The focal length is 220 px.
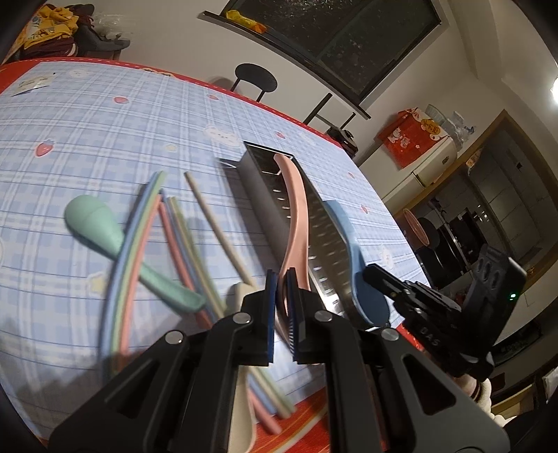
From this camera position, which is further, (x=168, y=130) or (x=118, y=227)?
(x=168, y=130)

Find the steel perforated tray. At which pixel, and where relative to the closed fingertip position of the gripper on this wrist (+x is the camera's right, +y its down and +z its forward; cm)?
[324,230], offset (5.8, -2.6, 14.4)

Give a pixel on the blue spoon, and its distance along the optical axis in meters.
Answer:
[356,265], 0.202 meters

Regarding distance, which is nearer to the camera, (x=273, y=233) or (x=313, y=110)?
(x=273, y=233)

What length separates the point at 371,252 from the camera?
385 millimetres

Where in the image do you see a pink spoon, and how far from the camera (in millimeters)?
[294,215], 132 millimeters

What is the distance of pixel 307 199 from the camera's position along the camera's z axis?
0.987ft

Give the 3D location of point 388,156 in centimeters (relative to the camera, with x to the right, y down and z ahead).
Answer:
(101.1, -62.4, 174.2)

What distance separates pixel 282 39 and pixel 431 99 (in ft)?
5.35

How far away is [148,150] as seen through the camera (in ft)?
0.69

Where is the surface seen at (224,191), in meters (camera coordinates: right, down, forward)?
(-0.065, -0.038, 0.250)

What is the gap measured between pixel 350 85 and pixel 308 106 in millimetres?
505

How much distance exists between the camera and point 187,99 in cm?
33.9

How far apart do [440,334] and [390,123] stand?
2.19 meters

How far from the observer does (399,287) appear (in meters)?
0.18

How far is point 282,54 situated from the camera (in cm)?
99.7

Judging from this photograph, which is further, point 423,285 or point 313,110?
point 313,110

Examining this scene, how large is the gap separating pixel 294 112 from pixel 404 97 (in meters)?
1.13

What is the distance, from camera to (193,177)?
9.11 inches

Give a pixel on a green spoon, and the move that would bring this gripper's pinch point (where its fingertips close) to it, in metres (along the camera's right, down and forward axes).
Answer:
(104, 230), offset (-0.131, -0.030, -0.008)

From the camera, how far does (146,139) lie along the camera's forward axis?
0.22 meters
